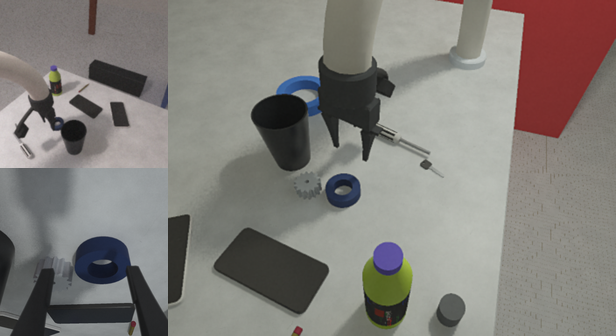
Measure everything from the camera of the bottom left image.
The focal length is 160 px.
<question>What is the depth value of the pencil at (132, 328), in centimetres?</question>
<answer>32.5 centimetres</answer>
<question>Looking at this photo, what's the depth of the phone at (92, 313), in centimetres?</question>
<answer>27.6 centimetres</answer>
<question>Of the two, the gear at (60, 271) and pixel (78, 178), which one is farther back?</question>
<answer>the gear at (60, 271)</answer>
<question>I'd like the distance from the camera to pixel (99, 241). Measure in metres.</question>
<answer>0.148 metres</answer>
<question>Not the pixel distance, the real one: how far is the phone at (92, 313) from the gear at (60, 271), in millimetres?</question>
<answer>145 millimetres</answer>
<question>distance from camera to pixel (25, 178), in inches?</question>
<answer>4.5 inches</answer>
